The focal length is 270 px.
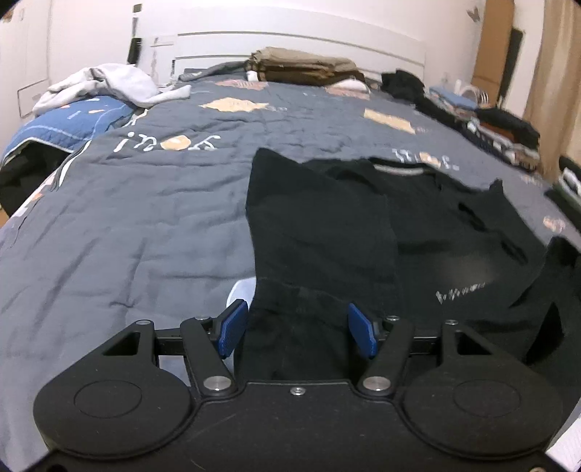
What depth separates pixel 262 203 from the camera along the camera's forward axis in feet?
0.936

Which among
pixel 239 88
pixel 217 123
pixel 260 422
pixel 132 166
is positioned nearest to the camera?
pixel 260 422

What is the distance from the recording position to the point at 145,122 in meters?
0.551

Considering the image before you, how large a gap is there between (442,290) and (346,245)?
10.2cm

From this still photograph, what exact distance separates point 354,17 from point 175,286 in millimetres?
1898

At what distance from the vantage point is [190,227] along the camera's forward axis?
0.847 feet

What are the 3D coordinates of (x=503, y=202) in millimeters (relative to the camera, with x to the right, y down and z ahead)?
(368, -65, 382)

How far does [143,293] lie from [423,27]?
2.239m

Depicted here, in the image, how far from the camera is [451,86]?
5.413 feet

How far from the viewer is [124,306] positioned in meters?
0.172

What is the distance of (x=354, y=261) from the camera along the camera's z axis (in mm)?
235

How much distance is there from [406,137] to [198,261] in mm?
700

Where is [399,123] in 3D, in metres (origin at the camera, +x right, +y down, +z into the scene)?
(0.364, -0.412, 0.861)

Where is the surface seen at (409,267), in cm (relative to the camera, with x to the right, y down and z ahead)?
(10.7, 2.7, 24.4)

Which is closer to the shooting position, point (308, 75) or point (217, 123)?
point (217, 123)

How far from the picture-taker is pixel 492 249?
29.2 cm

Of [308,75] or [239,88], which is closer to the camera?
[239,88]

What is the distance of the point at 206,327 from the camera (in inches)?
3.97

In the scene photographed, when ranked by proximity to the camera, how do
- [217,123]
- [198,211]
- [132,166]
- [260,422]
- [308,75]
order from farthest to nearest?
[308,75] → [217,123] → [132,166] → [198,211] → [260,422]

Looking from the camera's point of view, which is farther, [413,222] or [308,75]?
[308,75]

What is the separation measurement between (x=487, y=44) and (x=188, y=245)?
2.438 metres

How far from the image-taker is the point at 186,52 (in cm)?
126.7

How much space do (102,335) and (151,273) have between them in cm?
7.1
